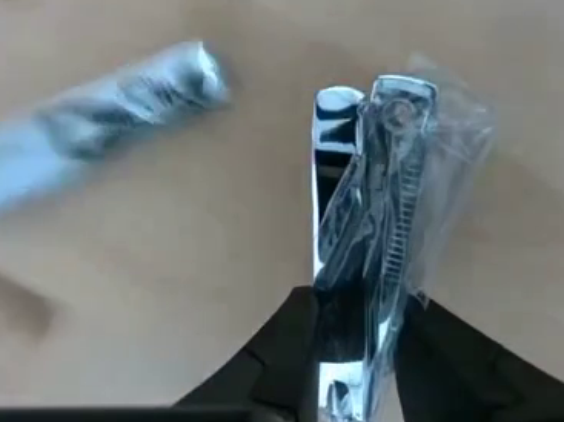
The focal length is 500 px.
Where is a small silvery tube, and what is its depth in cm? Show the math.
Location: (16, 158)
Opposite edges: (39, 107), (70, 180)
Span in the image = sqrt((70 - 39)^2 + (180 - 107)^2) = 79 px
Physical span: about 1.6 cm
Distance from the camera = focal length * physical span / span in the image = 500 * 1.6 / 79 = 10.1 cm
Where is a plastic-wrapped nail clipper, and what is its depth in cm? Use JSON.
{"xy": [401, 141], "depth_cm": 8.7}
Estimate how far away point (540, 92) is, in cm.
8.7
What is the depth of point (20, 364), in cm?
13.4
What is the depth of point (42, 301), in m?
0.122
